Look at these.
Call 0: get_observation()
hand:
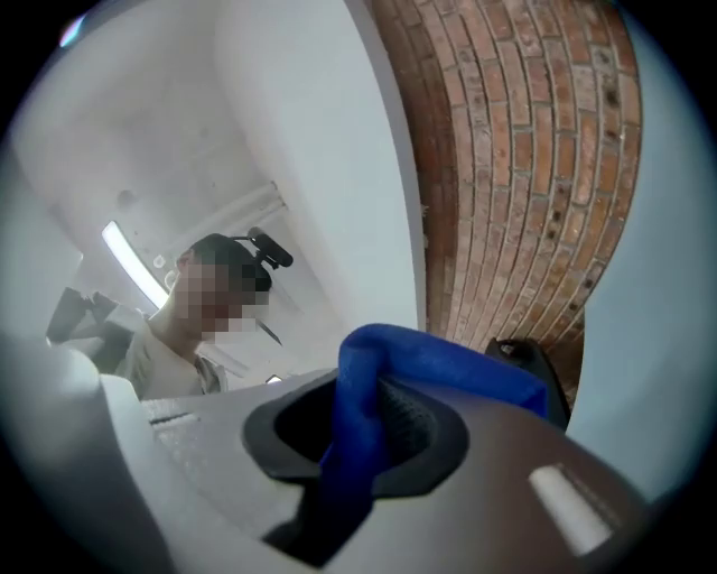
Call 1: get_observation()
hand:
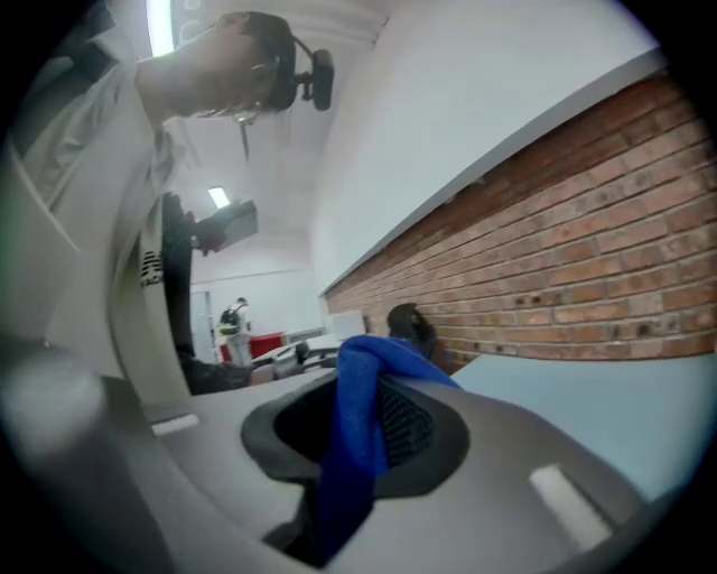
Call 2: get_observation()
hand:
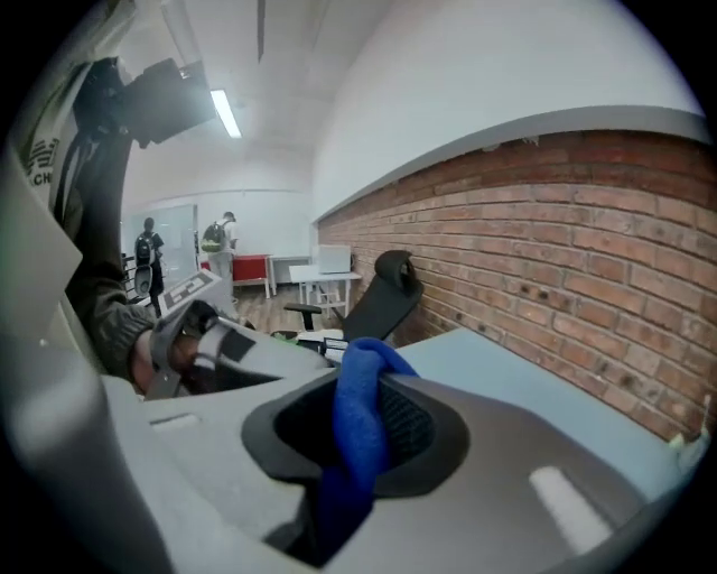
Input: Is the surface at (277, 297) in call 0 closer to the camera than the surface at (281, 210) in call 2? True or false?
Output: True
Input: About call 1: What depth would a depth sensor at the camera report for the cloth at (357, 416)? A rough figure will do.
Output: About 8 centimetres
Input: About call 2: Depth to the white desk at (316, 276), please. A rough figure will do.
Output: About 152 centimetres
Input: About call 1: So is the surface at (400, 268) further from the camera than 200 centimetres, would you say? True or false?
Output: False
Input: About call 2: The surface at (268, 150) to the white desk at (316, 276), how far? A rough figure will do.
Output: About 335 centimetres
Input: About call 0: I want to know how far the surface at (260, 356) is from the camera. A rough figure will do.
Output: About 207 centimetres
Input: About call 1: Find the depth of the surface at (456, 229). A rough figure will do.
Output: About 65 centimetres
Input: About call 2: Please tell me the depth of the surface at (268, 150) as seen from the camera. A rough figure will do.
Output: About 272 centimetres
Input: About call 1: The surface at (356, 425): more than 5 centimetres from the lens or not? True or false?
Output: True
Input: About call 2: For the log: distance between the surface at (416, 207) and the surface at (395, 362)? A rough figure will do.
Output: About 89 centimetres
